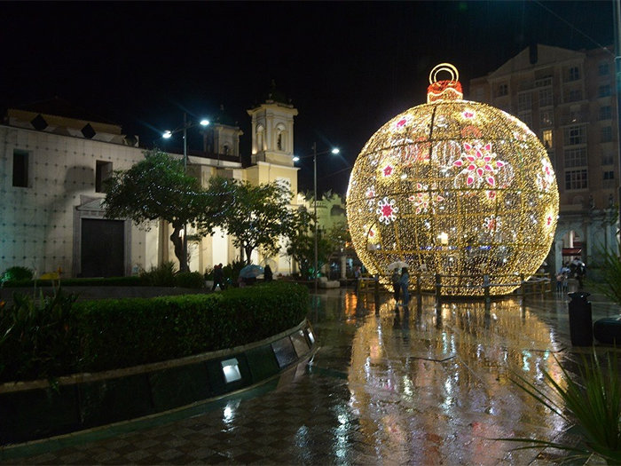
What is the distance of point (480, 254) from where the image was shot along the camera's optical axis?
16.5m

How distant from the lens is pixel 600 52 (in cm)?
4753

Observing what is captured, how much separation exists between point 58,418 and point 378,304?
528 inches

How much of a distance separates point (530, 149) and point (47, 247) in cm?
2516

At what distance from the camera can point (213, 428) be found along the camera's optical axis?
18.0 feet

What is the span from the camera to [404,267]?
1692 centimetres

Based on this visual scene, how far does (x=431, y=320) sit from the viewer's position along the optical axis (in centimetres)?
1364

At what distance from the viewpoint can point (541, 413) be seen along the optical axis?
5820 millimetres

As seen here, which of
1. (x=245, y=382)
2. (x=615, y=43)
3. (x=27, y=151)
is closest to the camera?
(x=615, y=43)

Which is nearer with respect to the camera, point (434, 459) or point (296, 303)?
point (434, 459)

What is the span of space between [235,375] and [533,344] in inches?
248

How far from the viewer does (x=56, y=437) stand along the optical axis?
5.19 metres

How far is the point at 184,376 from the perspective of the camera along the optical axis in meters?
6.47

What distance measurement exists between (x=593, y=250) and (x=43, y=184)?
106 feet

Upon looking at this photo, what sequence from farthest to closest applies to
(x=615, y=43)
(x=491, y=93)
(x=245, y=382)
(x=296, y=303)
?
(x=491, y=93)
(x=296, y=303)
(x=245, y=382)
(x=615, y=43)

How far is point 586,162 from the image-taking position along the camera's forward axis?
47031mm

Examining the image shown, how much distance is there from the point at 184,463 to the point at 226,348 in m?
2.73

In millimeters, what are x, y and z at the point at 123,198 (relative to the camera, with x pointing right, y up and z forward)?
(-9199, 1704, 24844)

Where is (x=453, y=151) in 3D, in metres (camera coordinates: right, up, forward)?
(4.69, 2.67, 16.50)

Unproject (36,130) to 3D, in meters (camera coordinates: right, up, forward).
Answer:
(-15.91, 5.98, 29.33)

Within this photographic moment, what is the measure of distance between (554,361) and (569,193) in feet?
146

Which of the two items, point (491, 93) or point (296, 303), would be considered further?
point (491, 93)

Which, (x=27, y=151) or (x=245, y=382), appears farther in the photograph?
(x=27, y=151)
